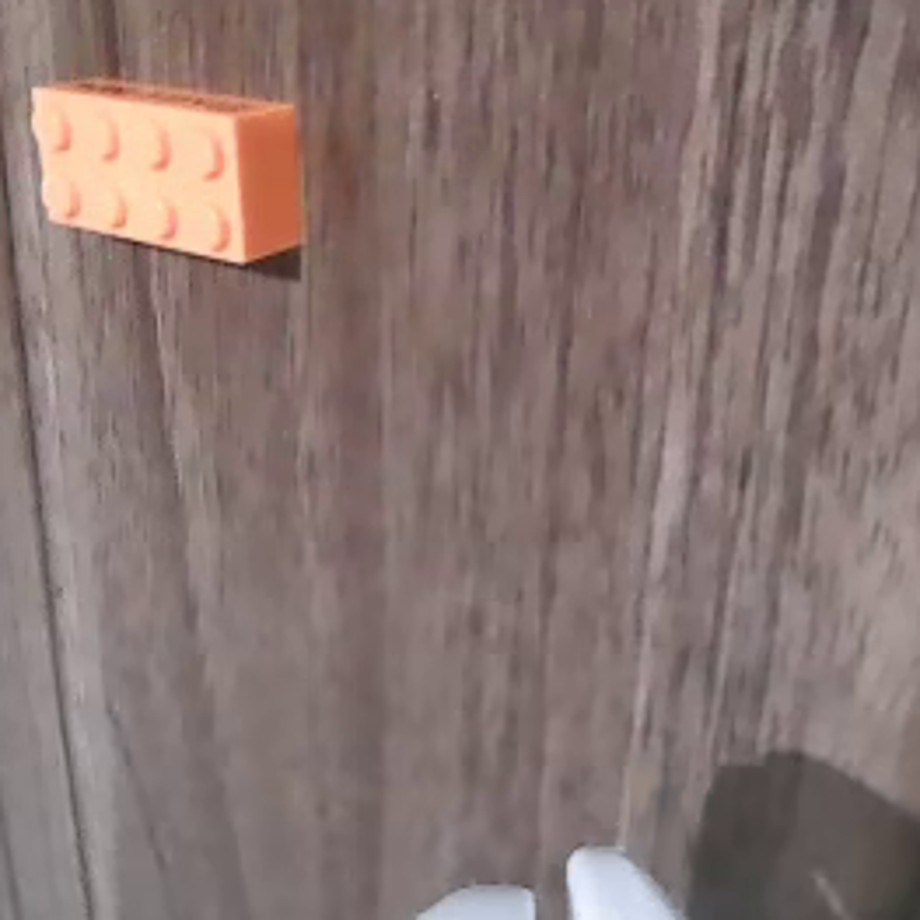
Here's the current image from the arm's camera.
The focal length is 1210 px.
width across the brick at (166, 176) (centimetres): 1.8
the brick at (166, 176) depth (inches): 5.7
